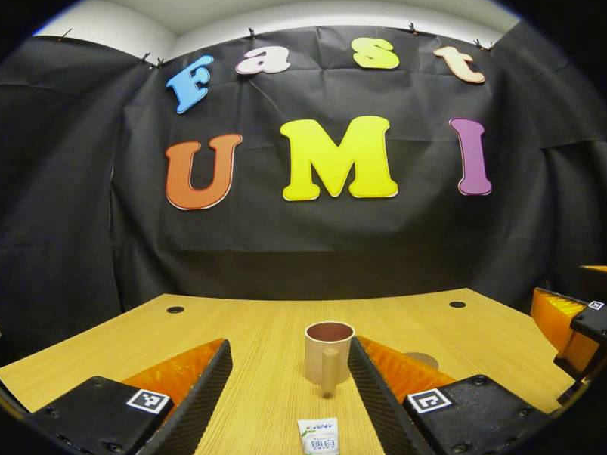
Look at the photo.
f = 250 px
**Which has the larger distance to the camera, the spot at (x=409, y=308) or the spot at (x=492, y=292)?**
The spot at (x=492, y=292)

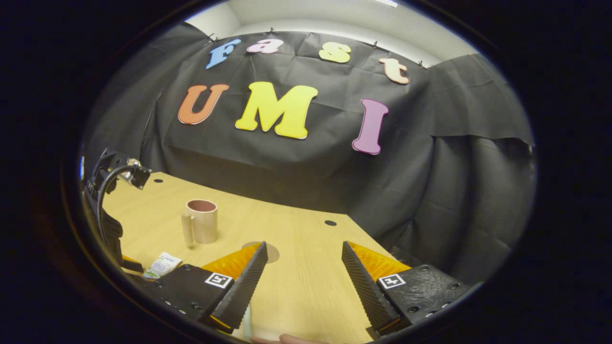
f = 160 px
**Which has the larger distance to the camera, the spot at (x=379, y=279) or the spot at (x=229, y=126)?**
The spot at (x=229, y=126)

